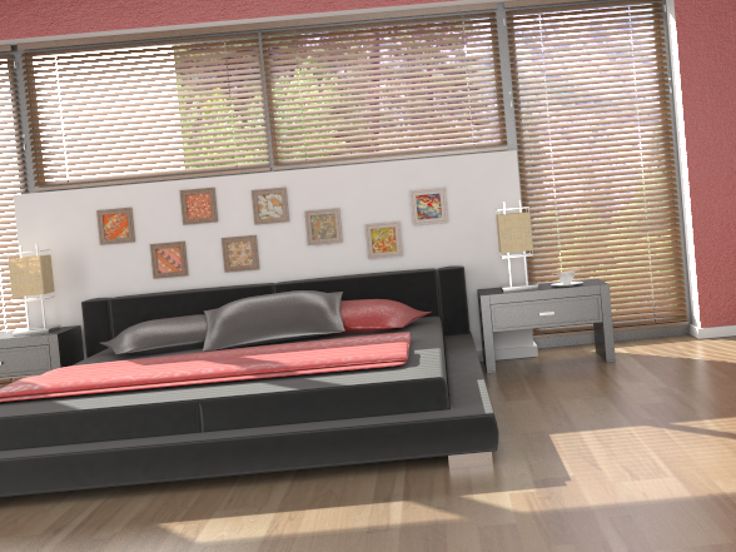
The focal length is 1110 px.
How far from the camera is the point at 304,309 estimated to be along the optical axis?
224 inches

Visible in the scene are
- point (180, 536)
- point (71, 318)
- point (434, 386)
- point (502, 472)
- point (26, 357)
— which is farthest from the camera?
point (71, 318)

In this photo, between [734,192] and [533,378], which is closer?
[533,378]

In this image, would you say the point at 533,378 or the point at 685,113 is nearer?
the point at 533,378

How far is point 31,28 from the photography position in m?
6.54

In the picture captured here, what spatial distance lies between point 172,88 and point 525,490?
3.96m

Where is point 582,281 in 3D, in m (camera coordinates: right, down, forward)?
(1.22, 0.03, 6.25)

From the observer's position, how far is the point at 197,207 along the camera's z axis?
21.2 feet

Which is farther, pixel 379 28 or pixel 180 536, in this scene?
pixel 379 28

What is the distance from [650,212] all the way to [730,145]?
612 millimetres

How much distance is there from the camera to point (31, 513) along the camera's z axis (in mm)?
4024

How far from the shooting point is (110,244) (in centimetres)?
651

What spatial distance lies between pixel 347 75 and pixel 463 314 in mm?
1610

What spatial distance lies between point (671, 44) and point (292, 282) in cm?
265

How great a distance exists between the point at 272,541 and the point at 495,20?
4065 mm

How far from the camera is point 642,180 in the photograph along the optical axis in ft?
21.6

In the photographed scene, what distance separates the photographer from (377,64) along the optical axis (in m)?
6.63

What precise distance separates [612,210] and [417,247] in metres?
1.22

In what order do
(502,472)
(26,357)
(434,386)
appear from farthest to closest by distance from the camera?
1. (26,357)
2. (434,386)
3. (502,472)

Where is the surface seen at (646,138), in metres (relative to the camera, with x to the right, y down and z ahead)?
(1.69, -0.84, 6.62)

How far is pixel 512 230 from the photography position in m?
6.07

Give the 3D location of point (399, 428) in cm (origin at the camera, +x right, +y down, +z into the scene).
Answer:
(12, 55, 401)

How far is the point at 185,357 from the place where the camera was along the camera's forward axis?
17.1ft
